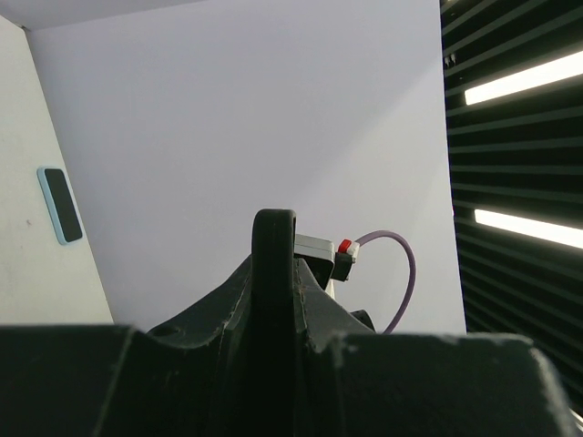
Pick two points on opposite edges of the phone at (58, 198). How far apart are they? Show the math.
Real size ≈ 14.7 cm
Opposite edges: (48, 168), (72, 241)
Size in the image = sqrt((72 - 48)^2 + (241 - 168)^2) = 77 px
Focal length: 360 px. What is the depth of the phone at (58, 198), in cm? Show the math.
Distance from the camera = focal length * real size / size in the image = 360 * 14.7 / 77 = 68.7 cm
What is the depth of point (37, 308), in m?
0.571
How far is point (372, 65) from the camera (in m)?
0.884
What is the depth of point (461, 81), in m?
2.673
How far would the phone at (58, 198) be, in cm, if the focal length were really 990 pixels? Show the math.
Distance from the camera = focal length * real size / size in the image = 990 * 14.7 / 77 = 189.0 cm
